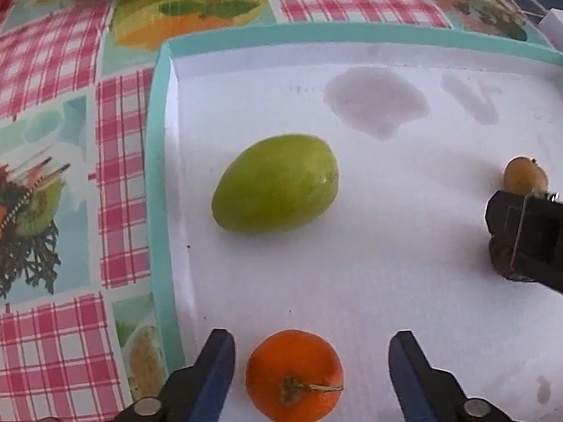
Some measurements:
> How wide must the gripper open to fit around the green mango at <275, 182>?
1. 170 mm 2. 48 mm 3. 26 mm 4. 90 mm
2
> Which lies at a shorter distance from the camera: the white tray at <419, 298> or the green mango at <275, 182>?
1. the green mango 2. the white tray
1
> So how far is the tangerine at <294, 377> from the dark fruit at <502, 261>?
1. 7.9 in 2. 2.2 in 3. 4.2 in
3
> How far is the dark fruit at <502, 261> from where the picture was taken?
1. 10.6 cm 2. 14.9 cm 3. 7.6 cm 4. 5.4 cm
2
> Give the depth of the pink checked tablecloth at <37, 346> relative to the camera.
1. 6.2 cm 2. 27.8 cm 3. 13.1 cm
3
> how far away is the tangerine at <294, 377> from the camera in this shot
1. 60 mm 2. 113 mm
2
